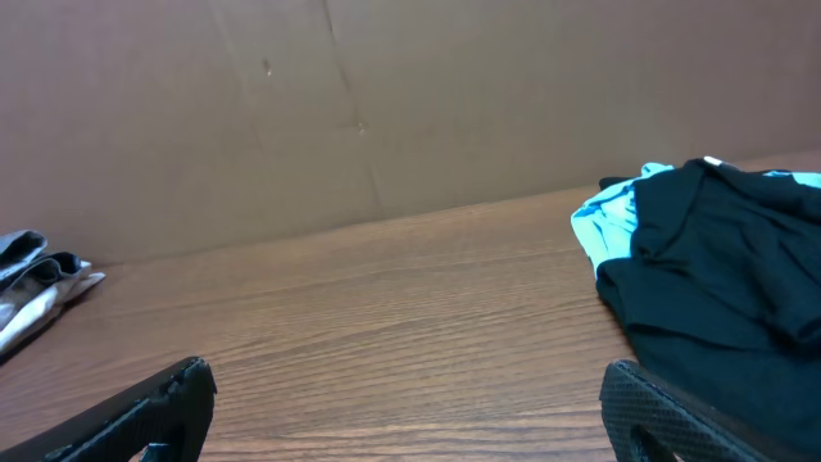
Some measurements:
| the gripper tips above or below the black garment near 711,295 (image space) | Below |
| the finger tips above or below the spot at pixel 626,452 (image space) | Above |
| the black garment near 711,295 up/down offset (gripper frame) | Down by 10.5 cm |
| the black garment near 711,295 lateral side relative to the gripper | Right |
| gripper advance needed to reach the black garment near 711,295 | 19.4 cm |
